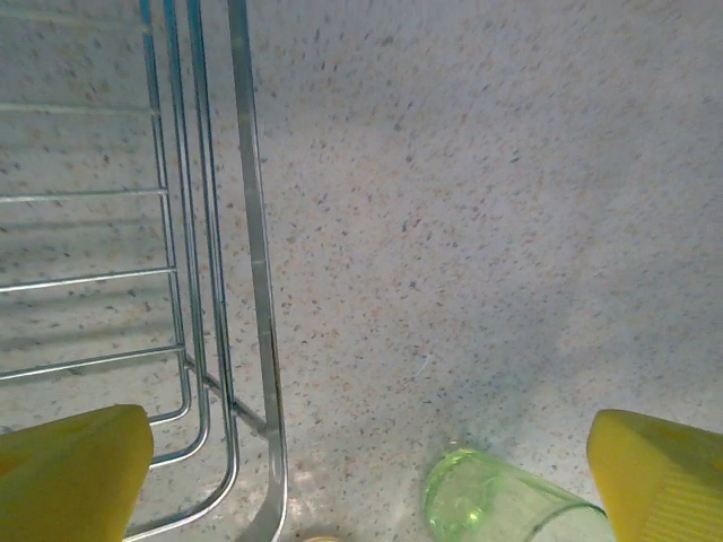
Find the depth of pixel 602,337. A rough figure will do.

It's 31 cm away.

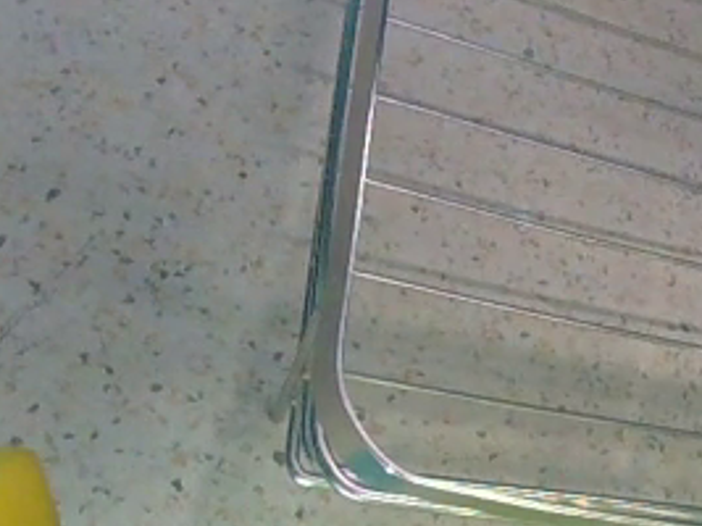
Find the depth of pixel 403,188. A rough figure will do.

It's 34 cm away.

